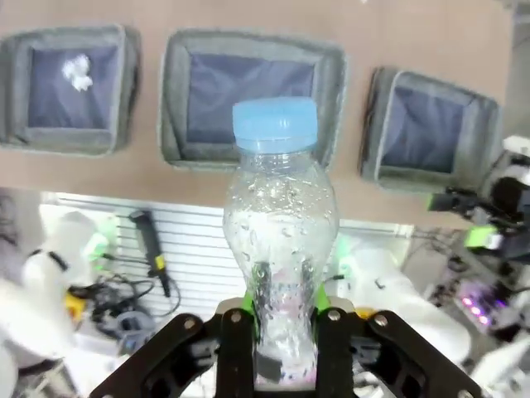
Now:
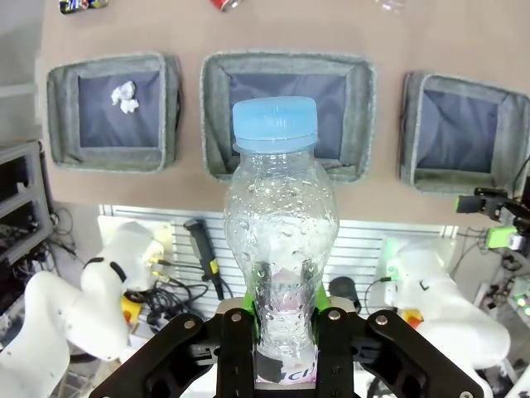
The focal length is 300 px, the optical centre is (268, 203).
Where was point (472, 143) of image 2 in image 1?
[435, 142]
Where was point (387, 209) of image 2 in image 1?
[347, 205]
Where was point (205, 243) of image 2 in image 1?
[152, 236]
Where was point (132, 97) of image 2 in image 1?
[87, 74]
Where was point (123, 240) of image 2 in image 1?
[67, 231]
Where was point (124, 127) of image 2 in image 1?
[75, 106]
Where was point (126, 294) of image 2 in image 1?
[70, 290]
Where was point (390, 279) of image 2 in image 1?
[343, 276]
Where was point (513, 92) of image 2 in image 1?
[482, 96]
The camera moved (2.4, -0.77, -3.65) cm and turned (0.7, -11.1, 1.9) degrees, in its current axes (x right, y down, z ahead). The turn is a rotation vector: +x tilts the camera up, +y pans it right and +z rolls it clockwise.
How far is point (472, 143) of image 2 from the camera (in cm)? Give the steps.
Same point in image 1: (435, 142)
Lens distortion: too large to triangulate
Depth by eye ≈ 52.6 cm
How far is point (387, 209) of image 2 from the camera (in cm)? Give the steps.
Same point in image 1: (347, 205)
Lens distortion: too large to triangulate
Depth by eye ≈ 60.0 cm
